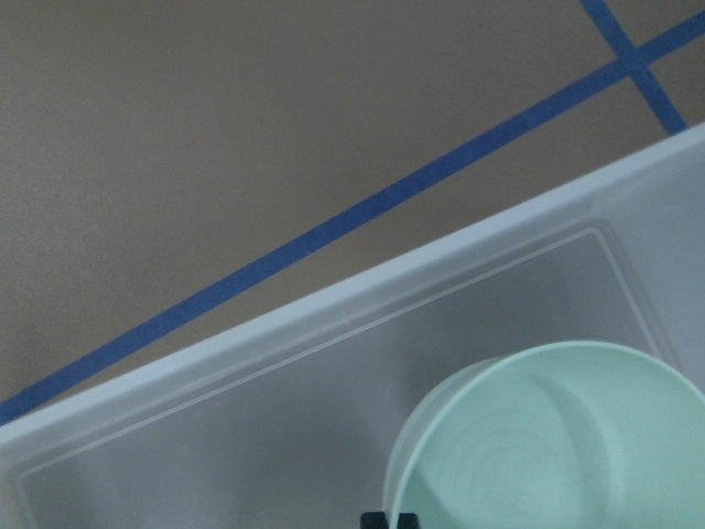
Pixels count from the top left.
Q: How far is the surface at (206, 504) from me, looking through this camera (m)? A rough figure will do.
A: 0.23 m
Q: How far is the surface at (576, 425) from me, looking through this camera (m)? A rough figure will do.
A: 0.22 m
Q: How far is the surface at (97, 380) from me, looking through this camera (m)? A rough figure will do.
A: 0.23 m
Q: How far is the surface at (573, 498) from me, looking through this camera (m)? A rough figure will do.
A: 0.22 m
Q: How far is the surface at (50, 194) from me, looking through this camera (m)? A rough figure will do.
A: 0.24 m
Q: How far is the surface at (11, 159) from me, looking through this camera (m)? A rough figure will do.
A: 0.25 m
